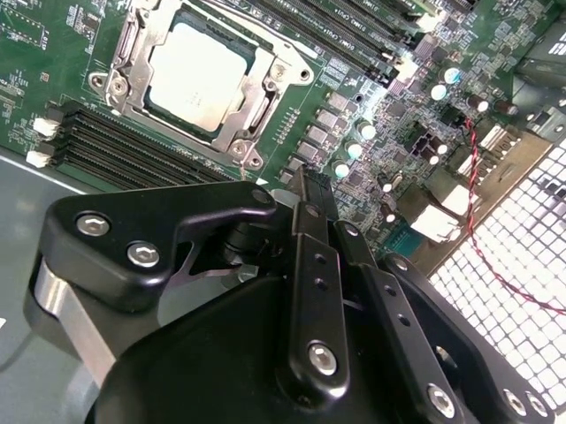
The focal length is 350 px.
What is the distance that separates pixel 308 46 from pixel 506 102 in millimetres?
110

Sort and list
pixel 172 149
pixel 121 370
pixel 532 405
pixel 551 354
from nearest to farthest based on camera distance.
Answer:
1. pixel 121 370
2. pixel 532 405
3. pixel 551 354
4. pixel 172 149

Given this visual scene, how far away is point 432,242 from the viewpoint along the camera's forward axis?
0.694 ft

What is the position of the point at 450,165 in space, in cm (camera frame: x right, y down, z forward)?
(9.9, -2.6, 20.4)

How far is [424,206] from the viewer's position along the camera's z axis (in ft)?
0.63

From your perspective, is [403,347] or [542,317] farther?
[542,317]

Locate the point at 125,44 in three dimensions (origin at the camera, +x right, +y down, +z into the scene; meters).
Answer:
(-0.077, -0.081, 0.169)

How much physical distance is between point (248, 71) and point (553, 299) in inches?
6.57

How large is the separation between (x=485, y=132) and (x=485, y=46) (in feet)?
0.14

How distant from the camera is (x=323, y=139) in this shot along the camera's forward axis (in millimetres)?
193

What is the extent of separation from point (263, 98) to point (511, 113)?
0.13 meters

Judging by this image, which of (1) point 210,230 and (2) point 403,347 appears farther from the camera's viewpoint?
(1) point 210,230

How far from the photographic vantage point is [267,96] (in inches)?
7.31

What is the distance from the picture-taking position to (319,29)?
17.1 cm

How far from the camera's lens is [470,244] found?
0.19m

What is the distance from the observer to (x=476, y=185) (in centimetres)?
19.8

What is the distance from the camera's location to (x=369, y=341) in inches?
3.21

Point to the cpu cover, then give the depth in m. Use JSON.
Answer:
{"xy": [268, 87], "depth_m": 0.183}
